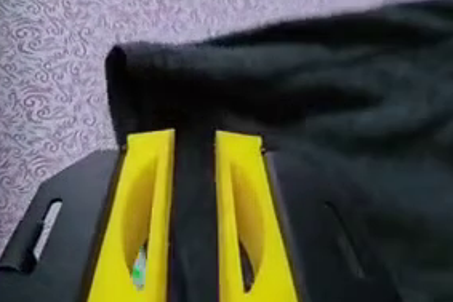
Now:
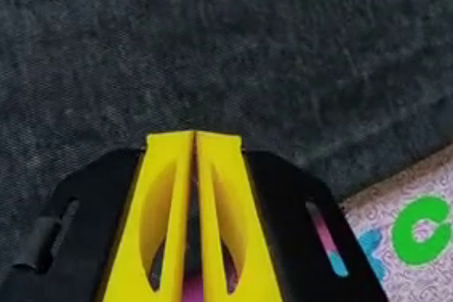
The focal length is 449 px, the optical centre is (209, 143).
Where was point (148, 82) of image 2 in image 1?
hidden
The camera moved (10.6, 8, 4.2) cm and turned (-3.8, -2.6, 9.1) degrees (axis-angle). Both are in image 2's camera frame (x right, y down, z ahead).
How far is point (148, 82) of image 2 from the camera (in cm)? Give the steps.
Same point in image 1: hidden, so can't triangulate
Depth ≈ 20.5 cm
